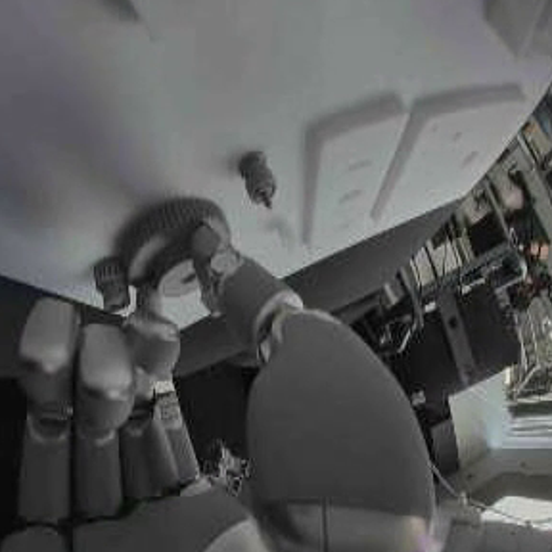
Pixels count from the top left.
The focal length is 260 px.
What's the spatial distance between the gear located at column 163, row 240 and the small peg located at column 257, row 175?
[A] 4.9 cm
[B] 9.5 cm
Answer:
A
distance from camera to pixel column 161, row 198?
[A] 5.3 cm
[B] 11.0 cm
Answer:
B
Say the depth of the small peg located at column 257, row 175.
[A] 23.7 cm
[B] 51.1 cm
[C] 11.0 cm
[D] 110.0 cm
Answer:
C
